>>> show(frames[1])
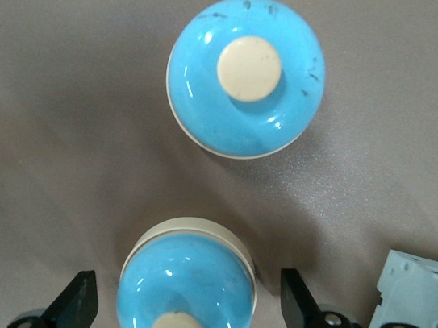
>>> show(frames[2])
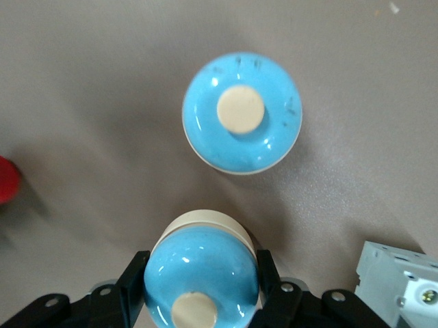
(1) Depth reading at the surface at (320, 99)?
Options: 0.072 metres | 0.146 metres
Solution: 0.146 metres
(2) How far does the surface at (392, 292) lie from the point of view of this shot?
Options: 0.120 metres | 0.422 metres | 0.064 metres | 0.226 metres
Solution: 0.120 metres
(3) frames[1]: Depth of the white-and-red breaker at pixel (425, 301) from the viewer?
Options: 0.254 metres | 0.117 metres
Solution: 0.117 metres
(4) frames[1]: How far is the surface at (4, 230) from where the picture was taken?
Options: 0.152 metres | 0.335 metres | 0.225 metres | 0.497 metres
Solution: 0.152 metres
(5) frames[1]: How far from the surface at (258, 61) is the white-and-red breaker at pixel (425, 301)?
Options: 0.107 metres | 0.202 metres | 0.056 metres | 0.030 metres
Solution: 0.107 metres
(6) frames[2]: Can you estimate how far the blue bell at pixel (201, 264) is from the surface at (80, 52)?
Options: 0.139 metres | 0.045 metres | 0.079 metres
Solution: 0.139 metres
